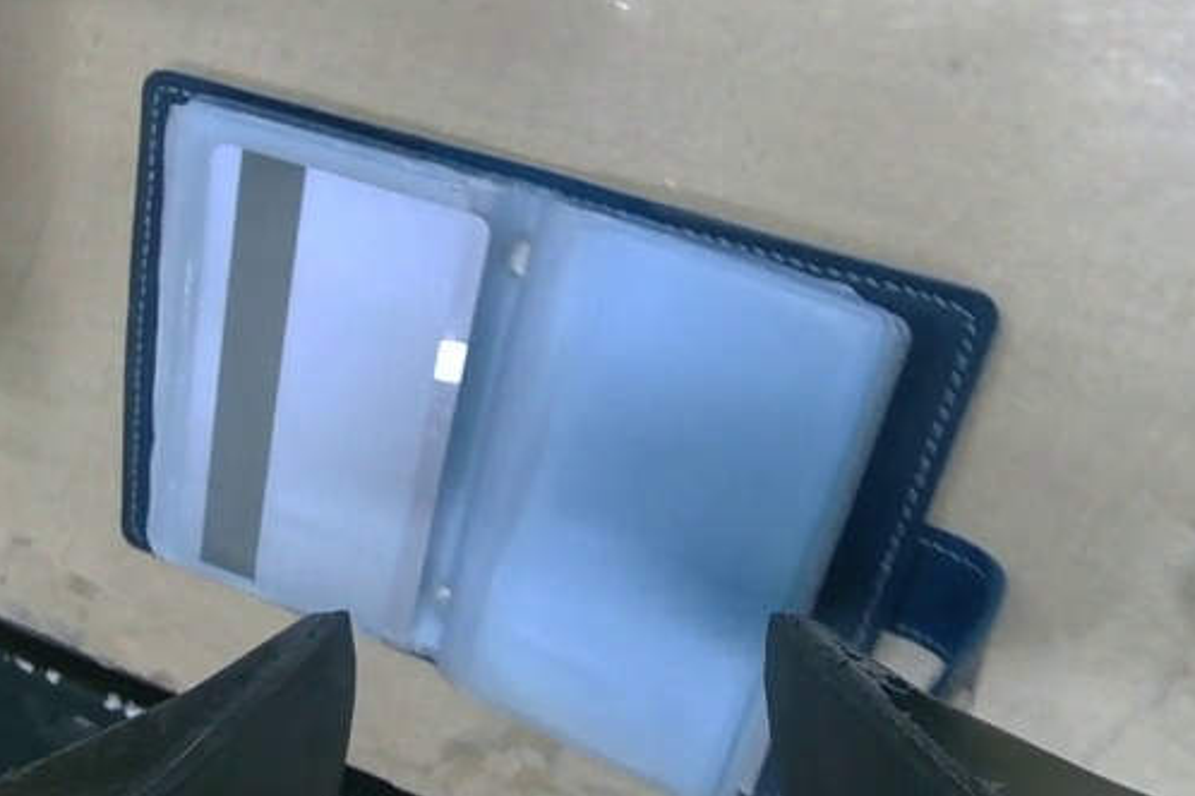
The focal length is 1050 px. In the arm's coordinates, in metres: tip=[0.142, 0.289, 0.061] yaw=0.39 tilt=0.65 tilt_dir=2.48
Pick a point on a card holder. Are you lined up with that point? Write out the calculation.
Card holder: at (545, 420)
Where the gripper would land, going straight down: (632, 563)
Offset right in the image ≈ -0.016 m
Offset up in the image ≈ 0.024 m
Image right, in the arm's axes = (cos(yaw), sin(yaw)) = (cos(0.39), sin(0.39)) = (0.925, 0.380)
Image up, in the arm's axes = (-sin(yaw), cos(yaw)) = (-0.380, 0.925)
Move = offset right * image right + offset up * image up = -0.016 * (0.925, 0.380) + 0.024 * (-0.380, 0.925) = (-0.024, 0.016) m
Target = tip + move = (0.142, 0.289) + (-0.024, 0.016) = (0.118, 0.305) m
Length of the move = sqrt((-0.024)^2 + 0.016^2) = 0.029 m
Lined up (within 0.02 m)? 0.029 >= 0.02, so no
